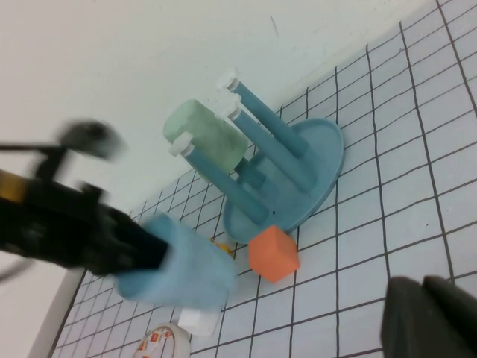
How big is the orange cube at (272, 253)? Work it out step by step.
Physical span ≈ 4.2 cm
Edge pixels: (259, 234), (286, 275)
Span in pixels = √((286 − 259)² + (275 − 234)²) = 49 px
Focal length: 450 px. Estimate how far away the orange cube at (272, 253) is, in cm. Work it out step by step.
Distance = focal length × physical span ÷ span in pixels = 450 × 4.2 ÷ 49 = 38.6 cm
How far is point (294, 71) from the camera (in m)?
0.55
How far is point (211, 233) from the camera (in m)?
0.51
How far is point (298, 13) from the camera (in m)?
0.50
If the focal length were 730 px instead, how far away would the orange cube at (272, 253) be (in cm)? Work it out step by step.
Distance = focal length × physical span ÷ span in pixels = 730 × 4.2 ÷ 49 = 62.6 cm
